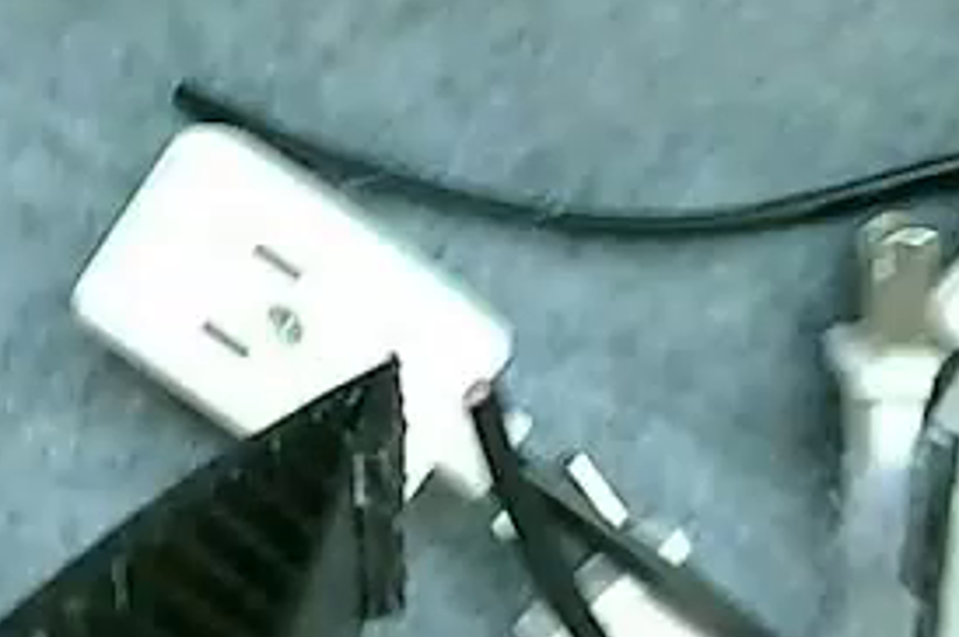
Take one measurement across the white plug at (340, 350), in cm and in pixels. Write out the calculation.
Actual size ≈ 5.1 cm
Endpoints: (130, 207), (474, 442)
Size in pixels = √((474 - 130)² + (442 - 207)²) = 417 px
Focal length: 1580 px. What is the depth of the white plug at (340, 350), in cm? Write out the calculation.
Distance from the camera = focal length · actual size / size in pixels = 1580 · 5.1 / 417 = 19.3 cm
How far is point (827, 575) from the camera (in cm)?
20.7
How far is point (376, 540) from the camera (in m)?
0.121
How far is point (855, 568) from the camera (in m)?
0.207
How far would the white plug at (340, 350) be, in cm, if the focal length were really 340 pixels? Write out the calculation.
Distance from the camera = focal length · actual size / size in pixels = 340 · 5.1 / 417 = 4.2 cm
